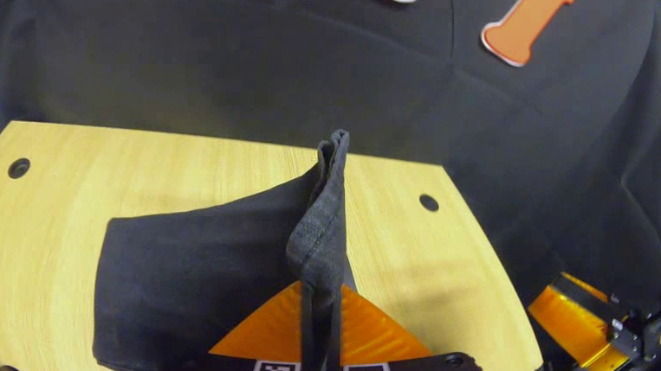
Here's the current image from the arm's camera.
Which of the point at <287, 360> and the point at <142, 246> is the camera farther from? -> the point at <142, 246>
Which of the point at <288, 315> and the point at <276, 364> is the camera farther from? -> the point at <288, 315>
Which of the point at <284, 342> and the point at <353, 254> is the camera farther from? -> the point at <353, 254>
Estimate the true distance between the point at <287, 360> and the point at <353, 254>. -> around 35.8 cm
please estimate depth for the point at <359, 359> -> around 6.5 cm
